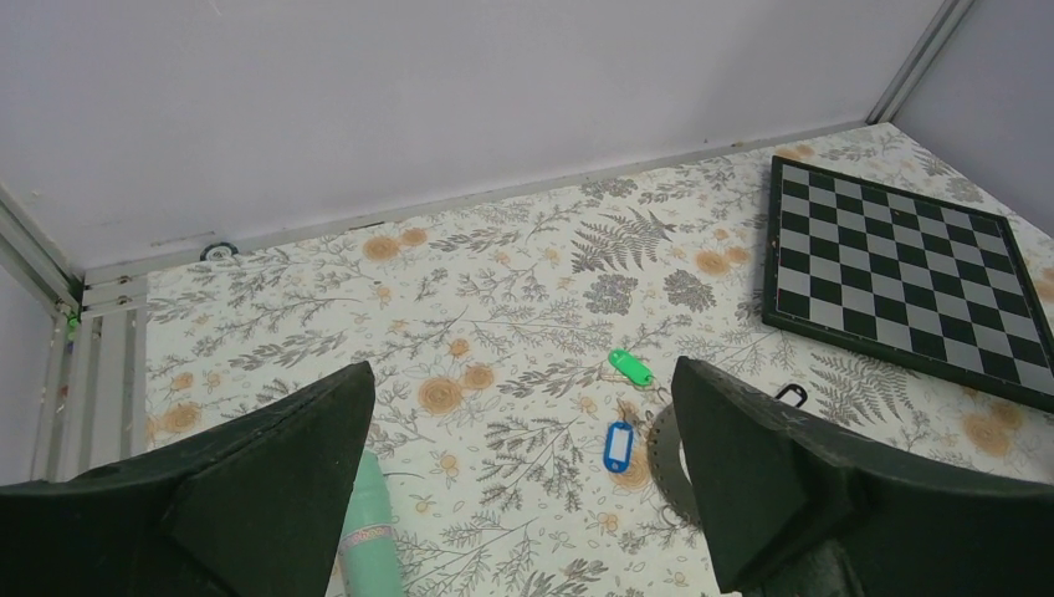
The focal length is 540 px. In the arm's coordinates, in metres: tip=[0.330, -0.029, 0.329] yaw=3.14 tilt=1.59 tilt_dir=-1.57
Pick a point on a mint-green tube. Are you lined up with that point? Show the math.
Mint-green tube: at (371, 534)
Going straight down, the gripper lands: below the image
Gap right in the image ≈ -0.090 m
Gap up in the image ≈ 0.041 m
Image right, in the arm's axes = (cos(yaw), sin(yaw)) = (cos(3.14), sin(3.14)) = (-1.000, 0.002)
Image up, in the arm's axes = (-sin(yaw), cos(yaw)) = (-0.002, -1.000)
Move = gap right * image right + gap up * image up = -0.090 * (-1.000, 0.002) + 0.041 * (-0.002, -1.000) = (0.090, -0.041) m
New position = tip + move = (0.330, -0.029) + (0.090, -0.041) = (0.420, -0.070) m
Length of the move = sqrt(0.090^2 + (-0.041)^2) = 0.099 m
Lined up (within 0.02 m)? 0.099 >= 0.02, so no
